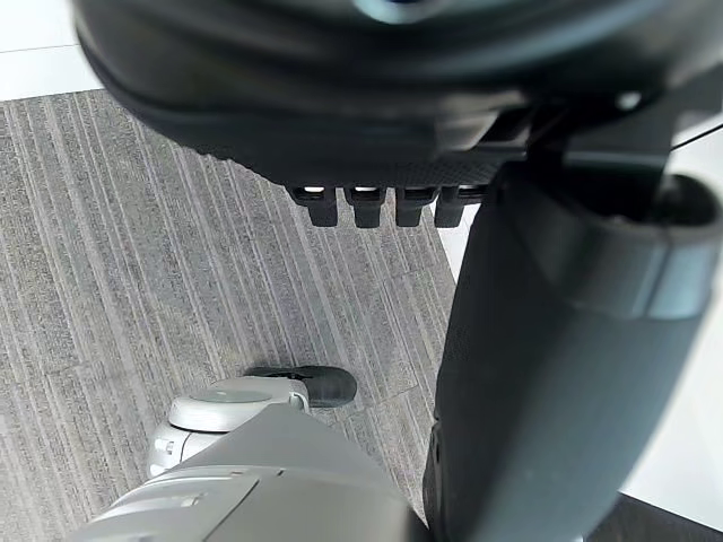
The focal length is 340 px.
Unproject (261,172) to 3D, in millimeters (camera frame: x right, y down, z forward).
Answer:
(-26, -26, 75)

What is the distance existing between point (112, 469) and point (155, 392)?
12.1cm

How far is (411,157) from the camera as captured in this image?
62 millimetres

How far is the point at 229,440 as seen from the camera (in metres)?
0.136

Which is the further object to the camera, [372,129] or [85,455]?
[85,455]

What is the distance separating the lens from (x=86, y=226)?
52.1cm

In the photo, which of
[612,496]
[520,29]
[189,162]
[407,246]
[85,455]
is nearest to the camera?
[520,29]

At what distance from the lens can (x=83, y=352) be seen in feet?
1.642

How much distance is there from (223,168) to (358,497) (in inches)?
25.13

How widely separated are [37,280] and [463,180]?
2.185 ft

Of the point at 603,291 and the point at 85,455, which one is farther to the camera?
the point at 85,455

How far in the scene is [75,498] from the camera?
48.6 cm

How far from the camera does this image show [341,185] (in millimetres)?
86

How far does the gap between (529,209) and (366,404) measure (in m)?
0.625

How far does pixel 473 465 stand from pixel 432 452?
19mm

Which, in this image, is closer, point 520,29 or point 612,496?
point 520,29

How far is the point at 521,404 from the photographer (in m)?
0.054

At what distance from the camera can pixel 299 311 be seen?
0.612m

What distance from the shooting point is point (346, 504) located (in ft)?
0.267

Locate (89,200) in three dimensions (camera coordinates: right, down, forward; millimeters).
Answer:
(-449, -137, 526)

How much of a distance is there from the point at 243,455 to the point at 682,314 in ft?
0.407

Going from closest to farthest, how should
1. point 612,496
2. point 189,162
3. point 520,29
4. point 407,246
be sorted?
point 520,29 < point 612,496 < point 189,162 < point 407,246

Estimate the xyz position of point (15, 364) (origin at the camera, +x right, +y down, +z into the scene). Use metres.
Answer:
(-0.517, 0.109, 0.473)
